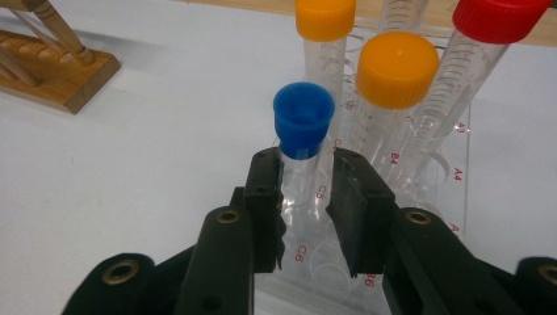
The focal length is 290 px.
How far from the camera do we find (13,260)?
18.7 cm

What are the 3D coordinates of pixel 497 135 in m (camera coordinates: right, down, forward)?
(0.153, -0.016, 0.197)

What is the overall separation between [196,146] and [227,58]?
103 millimetres

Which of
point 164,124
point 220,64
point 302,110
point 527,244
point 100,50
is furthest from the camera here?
point 100,50

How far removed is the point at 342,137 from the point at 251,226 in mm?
143

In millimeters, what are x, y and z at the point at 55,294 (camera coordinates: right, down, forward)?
(-135, 83, 172)

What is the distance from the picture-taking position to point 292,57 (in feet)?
0.870

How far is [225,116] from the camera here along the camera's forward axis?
0.768ft

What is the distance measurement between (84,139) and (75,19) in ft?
0.682

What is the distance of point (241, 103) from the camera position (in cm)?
24.0

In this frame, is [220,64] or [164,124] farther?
[220,64]

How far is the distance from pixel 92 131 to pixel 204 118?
0.098 meters

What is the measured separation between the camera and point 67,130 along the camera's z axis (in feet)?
0.804

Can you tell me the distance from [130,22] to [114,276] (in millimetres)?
353

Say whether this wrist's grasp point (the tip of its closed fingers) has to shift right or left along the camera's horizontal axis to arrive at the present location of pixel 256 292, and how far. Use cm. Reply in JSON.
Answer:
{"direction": "left", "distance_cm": 2.0}

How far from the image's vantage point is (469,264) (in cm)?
5.5

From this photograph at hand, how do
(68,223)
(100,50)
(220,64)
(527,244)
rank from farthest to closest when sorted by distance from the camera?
1. (100,50)
2. (220,64)
3. (68,223)
4. (527,244)

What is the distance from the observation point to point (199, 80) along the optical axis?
261mm

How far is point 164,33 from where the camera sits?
0.308m

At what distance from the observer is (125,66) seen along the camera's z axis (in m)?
0.285

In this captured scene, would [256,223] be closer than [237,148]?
Yes

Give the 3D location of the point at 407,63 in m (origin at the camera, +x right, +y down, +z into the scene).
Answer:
(0.034, -0.025, 0.074)

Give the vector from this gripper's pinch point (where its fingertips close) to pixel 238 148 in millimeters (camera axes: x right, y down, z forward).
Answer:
(-38, -15, 103)

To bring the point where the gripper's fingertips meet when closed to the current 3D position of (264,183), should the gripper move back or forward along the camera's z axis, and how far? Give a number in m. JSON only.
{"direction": "back", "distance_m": 0.034}

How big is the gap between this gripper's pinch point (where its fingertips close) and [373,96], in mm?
45

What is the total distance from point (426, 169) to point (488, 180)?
38 millimetres
